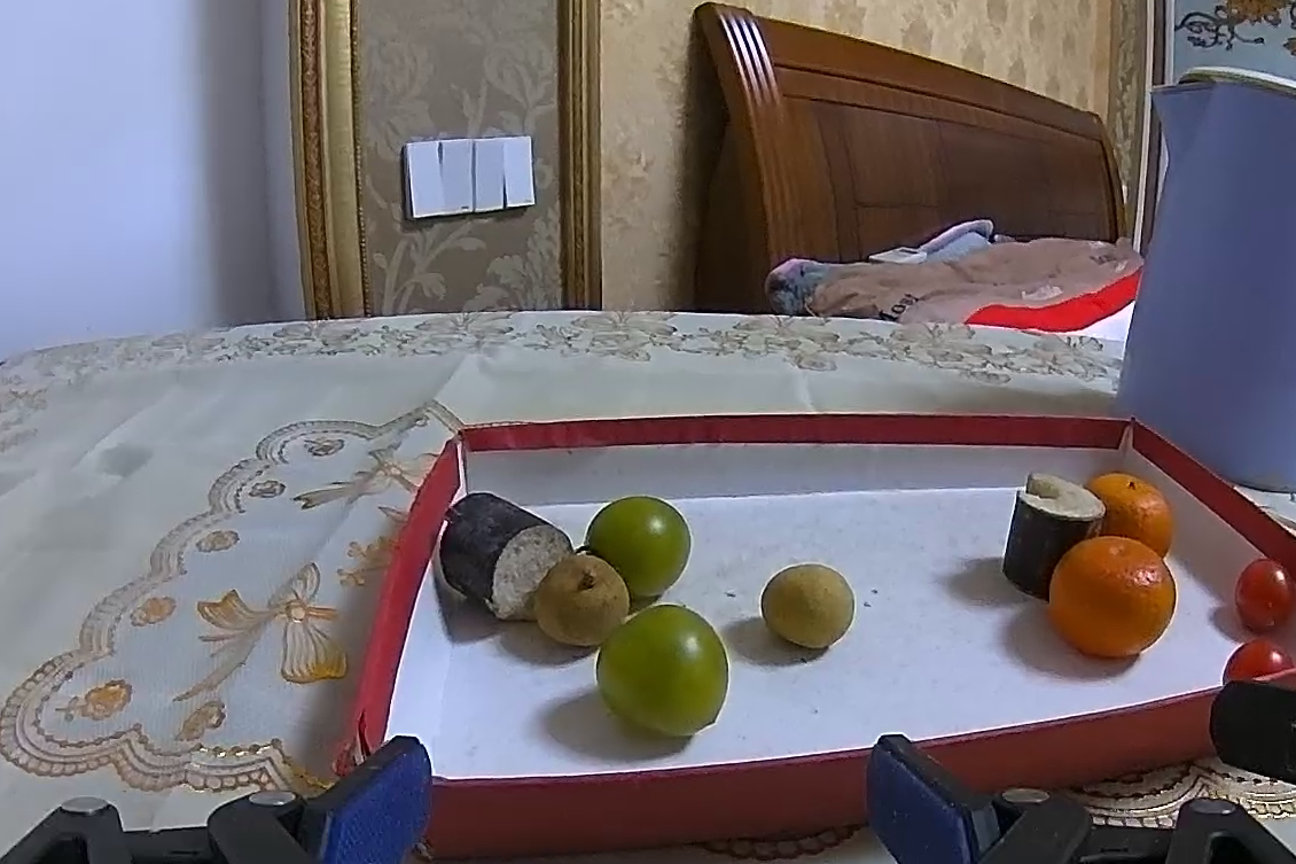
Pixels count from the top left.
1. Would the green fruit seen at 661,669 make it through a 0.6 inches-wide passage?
Nope
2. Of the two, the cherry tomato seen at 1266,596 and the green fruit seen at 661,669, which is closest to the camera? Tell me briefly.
I'd say the green fruit.
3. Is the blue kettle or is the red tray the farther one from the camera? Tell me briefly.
The blue kettle lies farther out.
